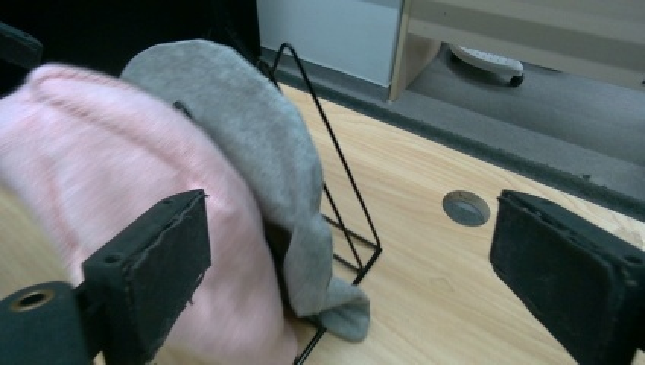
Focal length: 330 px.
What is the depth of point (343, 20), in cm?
141.3
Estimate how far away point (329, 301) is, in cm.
22.2
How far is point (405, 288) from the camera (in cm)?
29.1
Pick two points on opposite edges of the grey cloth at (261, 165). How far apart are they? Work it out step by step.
Real span ≈ 22.9 cm
Opposite edges: (172, 43), (368, 310)
Apparent span = √((368 − 172)² + (310 − 43)²) = 331 px
